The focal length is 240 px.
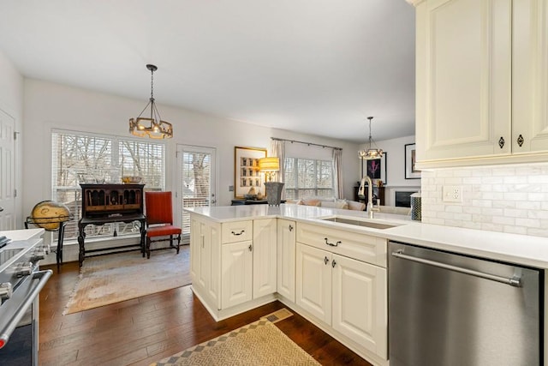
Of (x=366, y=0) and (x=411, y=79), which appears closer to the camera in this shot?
(x=366, y=0)

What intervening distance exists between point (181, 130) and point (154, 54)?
6.66 ft

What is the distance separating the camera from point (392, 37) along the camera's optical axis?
2.38m

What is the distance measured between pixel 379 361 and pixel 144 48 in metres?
3.42

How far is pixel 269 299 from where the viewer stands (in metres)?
2.37

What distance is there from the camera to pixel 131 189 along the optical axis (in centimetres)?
397

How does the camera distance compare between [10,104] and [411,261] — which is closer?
[411,261]

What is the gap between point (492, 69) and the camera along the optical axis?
4.21 ft

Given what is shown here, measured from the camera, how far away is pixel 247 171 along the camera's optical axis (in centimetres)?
560

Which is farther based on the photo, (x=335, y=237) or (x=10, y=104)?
(x=10, y=104)

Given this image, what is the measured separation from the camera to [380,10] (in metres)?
2.03

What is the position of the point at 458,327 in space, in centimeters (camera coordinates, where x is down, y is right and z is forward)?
(69, 88, 117)

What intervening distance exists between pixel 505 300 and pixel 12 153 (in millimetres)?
4751

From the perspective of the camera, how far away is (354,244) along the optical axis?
163cm

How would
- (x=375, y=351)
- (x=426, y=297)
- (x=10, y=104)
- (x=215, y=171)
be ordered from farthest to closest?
(x=215, y=171)
(x=10, y=104)
(x=375, y=351)
(x=426, y=297)

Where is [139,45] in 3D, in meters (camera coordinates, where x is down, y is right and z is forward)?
(-1.42, -1.39, 2.53)

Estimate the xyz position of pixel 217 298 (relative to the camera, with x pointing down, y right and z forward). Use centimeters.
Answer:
(97, -47, 205)

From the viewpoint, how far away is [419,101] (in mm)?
1579

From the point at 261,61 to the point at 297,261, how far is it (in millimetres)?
2264

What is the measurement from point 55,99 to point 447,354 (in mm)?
5118

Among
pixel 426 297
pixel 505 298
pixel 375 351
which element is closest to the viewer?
pixel 505 298

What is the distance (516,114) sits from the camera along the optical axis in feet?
4.01

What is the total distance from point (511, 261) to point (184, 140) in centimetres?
470
